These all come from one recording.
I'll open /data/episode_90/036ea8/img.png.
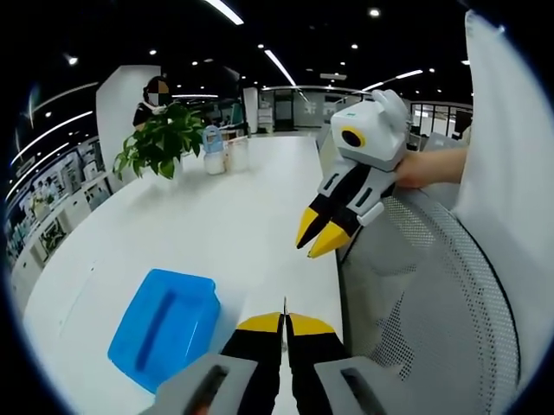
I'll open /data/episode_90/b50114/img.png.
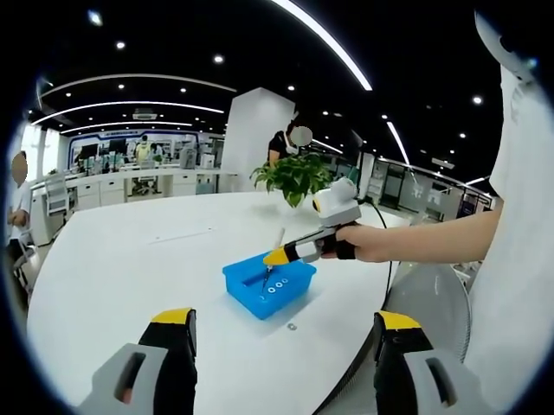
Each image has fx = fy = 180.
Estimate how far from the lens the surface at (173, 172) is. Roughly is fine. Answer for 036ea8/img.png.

54 cm.

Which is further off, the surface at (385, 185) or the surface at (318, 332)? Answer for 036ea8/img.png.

The surface at (385, 185).

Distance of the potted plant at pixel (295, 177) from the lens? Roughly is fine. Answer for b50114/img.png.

80 cm.

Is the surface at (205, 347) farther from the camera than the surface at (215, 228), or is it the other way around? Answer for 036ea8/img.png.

The surface at (215, 228).

